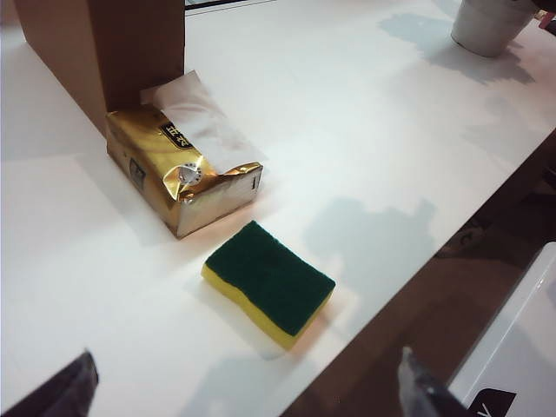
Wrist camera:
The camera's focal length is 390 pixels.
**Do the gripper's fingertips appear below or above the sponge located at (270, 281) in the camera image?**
below

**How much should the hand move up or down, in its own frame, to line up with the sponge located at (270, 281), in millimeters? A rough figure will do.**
146 mm down

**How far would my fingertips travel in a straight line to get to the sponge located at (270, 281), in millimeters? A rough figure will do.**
256 mm

